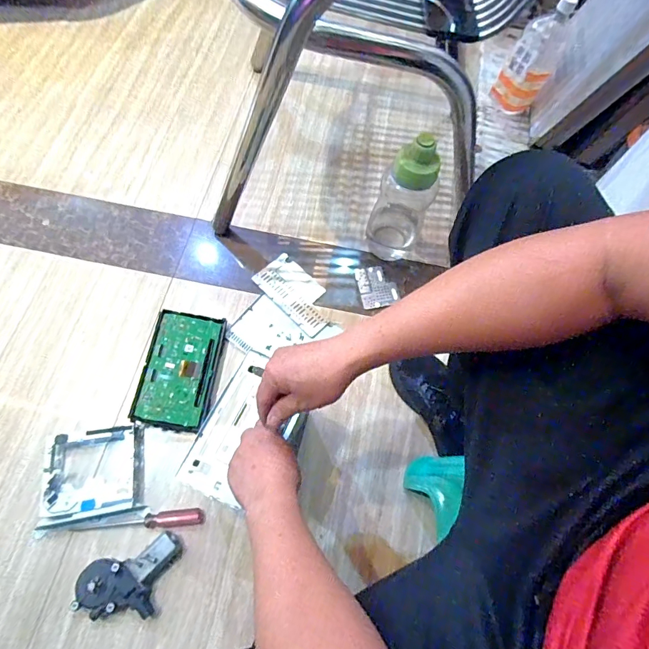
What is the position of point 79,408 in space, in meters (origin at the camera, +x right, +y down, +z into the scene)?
(-0.428, 0.147, 0.702)

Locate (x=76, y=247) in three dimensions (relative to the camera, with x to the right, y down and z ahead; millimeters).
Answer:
(-520, -162, 842)

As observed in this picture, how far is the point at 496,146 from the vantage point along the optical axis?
917mm

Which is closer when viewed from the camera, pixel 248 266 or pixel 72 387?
pixel 72 387

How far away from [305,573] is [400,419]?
1.413 feet

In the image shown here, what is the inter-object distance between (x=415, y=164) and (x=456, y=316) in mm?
392

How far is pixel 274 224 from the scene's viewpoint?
34.98 inches

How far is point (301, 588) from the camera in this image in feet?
1.028

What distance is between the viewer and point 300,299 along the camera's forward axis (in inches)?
32.04

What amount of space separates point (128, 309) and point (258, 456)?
1.669 ft

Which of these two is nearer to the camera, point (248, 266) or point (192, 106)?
point (248, 266)

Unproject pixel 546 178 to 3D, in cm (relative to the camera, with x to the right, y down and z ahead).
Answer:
(23.4, -15.3, 42.1)

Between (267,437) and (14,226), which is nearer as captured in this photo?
(267,437)

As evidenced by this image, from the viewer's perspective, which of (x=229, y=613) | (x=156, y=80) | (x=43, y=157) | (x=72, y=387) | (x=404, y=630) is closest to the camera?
(x=404, y=630)

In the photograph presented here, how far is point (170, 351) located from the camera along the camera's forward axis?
2.374 feet

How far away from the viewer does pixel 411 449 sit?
70.8 cm

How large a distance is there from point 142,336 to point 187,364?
13.0 cm

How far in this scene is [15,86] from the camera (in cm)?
100.2

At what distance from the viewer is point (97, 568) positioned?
604mm

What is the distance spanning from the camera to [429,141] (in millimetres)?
622

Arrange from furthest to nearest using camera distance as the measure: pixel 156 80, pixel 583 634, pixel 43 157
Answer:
pixel 156 80
pixel 43 157
pixel 583 634

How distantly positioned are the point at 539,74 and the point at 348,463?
0.939 metres

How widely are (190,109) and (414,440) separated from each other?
3.103 feet
